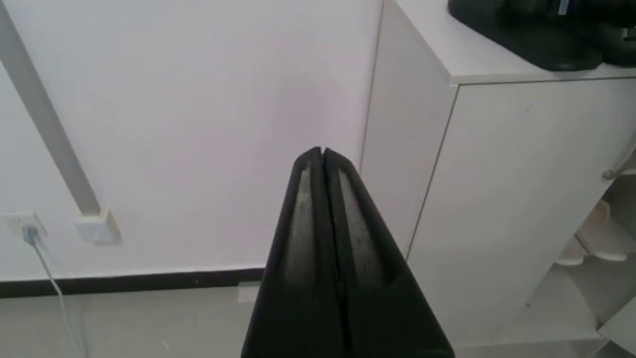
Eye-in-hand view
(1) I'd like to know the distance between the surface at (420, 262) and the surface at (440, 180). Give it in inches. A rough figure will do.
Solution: Around 6in
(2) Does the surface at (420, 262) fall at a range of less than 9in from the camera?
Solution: No
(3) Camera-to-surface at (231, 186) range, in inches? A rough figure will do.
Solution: Around 32in
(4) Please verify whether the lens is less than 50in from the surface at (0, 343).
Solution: Yes
